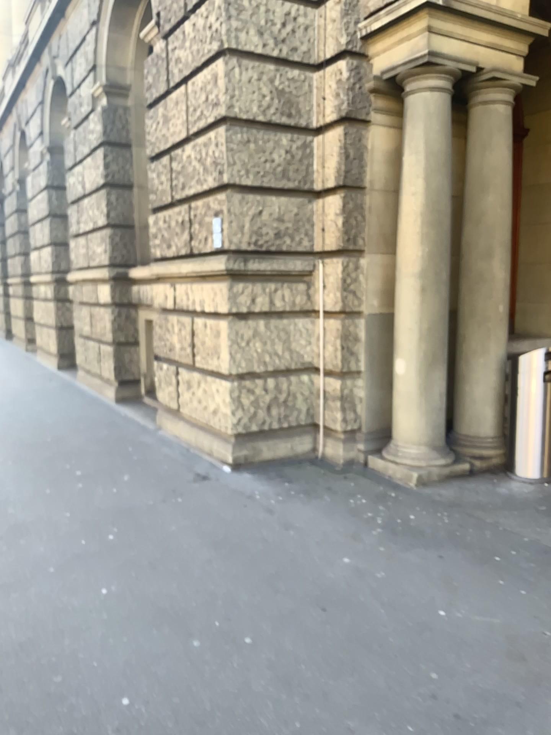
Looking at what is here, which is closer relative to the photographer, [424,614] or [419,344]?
[424,614]

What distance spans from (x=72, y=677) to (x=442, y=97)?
4.39 meters

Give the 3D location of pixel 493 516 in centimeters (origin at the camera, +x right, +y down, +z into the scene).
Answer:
(143, 102, 402)

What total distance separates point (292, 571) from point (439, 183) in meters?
3.01

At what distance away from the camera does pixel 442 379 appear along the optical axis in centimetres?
495

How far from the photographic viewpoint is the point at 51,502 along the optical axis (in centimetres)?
428

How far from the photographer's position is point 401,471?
469cm

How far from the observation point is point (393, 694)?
2.34 meters

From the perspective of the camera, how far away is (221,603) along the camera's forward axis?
2.98m

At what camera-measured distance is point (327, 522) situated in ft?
13.0

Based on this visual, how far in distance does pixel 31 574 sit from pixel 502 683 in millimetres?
2339

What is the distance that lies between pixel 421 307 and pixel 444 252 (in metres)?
0.48

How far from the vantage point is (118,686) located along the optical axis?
2.37 m

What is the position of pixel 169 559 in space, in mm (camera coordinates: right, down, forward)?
(-583, 1113, 3434)

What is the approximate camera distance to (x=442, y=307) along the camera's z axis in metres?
4.78

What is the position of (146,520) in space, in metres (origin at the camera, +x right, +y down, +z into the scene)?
(-0.83, 1.04, 4.00)

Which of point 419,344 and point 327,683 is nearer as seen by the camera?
point 327,683

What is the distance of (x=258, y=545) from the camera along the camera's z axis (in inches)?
143

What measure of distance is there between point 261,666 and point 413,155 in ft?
11.9

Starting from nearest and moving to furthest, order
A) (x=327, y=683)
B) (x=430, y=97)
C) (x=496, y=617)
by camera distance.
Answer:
(x=327, y=683) < (x=496, y=617) < (x=430, y=97)

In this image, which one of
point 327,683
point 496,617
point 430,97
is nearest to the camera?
point 327,683

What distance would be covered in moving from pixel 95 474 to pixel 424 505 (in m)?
2.54
